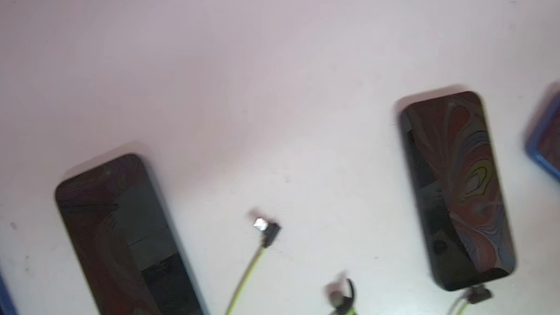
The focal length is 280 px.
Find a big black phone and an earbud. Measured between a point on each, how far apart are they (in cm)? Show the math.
Big black phone: at (443, 123), depth ≈ 23.0 cm
Earbud: at (342, 302), depth ≈ 21.5 cm
Difference in the image plane ≈ 16.0 cm
Depth difference = 23.0 - 21.5 = 1.5 cm
Distance = √(difference in the image plane² + depth difference²) = √(16.0² + 1.5²) = 16.1 cm
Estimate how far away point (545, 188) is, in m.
0.241
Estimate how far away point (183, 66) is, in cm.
22.5
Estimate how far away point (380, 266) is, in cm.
22.6
